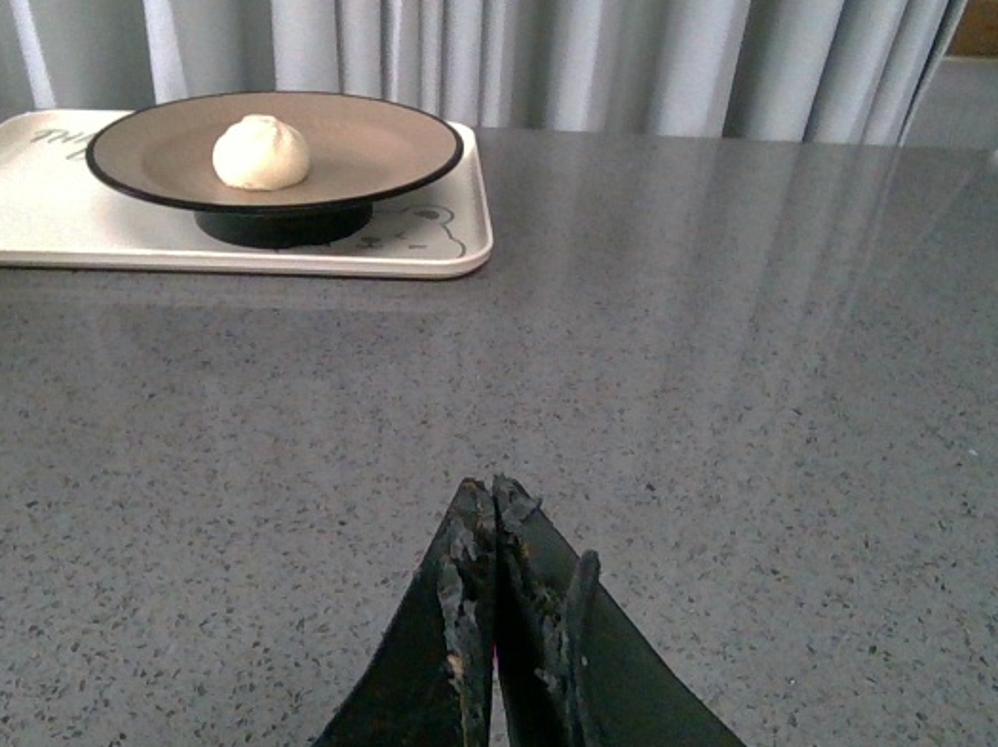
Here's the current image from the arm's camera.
Along the camera's viewing axis, the plate near x=388, y=151 is 51.0 centimetres out.
The bun near x=263, y=154 has a width of 5.7 centimetres.
The bun near x=263, y=154 appears at a camera distance of 44.7 centimetres.
The distance between the lens and the tray near x=8, y=198 is 50.0 centimetres.
